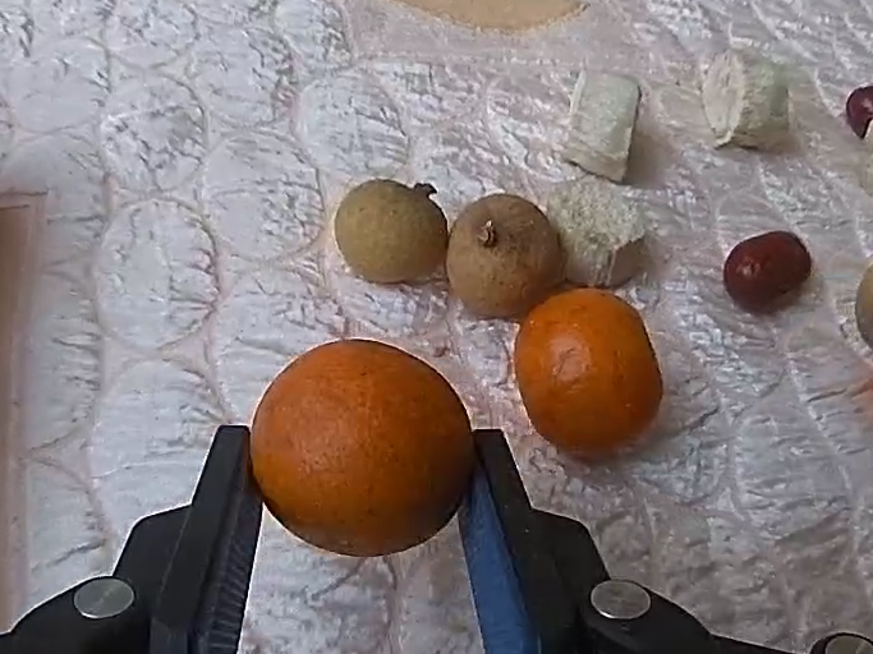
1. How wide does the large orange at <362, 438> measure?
Just about 0.031 metres.
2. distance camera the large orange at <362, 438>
Its depth is about 0.101 metres.
